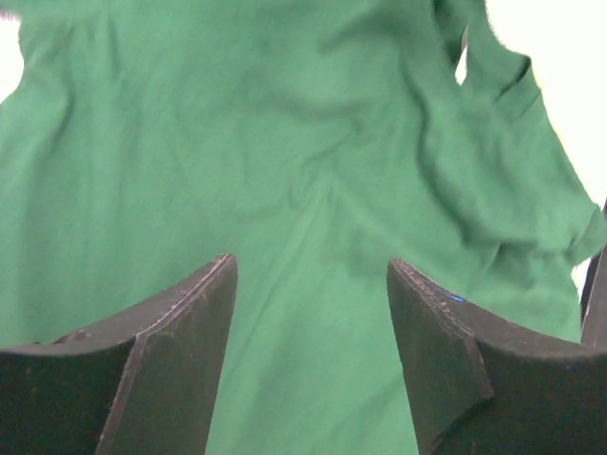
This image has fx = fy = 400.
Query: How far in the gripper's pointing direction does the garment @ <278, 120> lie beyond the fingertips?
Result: 0.156 metres.
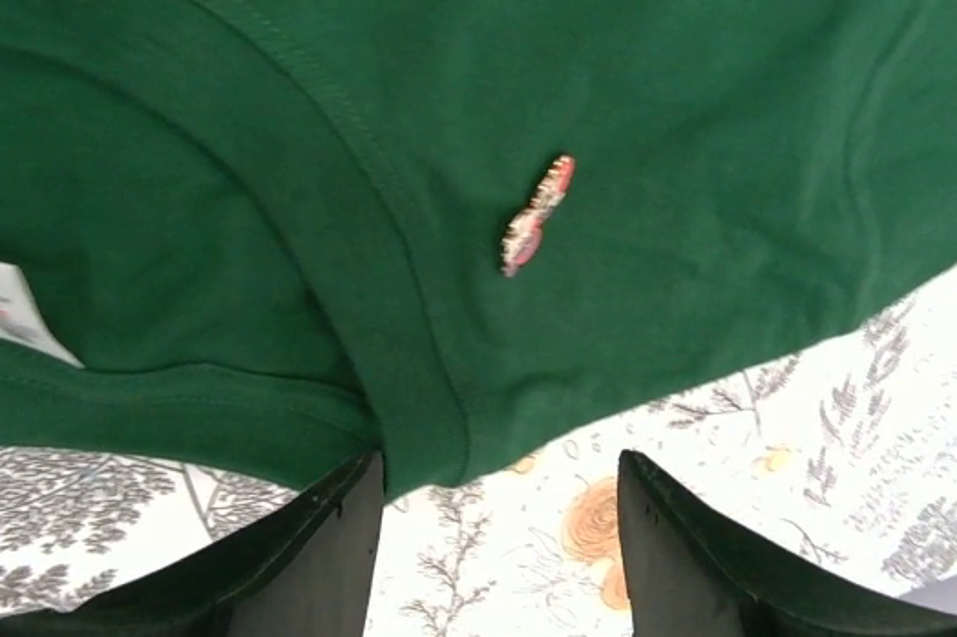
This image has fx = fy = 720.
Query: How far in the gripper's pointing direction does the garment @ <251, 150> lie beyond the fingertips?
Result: 0.053 metres.
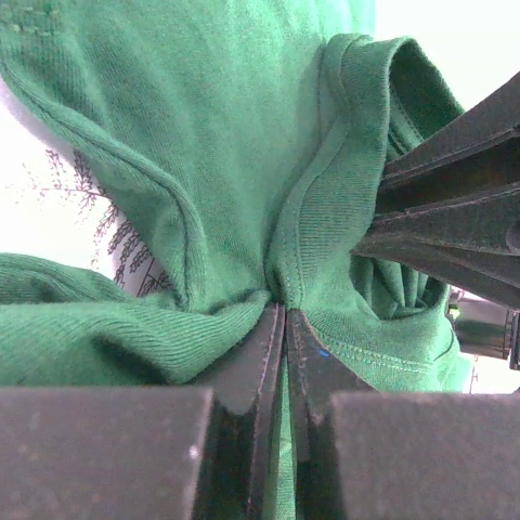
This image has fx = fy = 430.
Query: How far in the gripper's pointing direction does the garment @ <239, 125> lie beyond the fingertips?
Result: 0.033 metres.
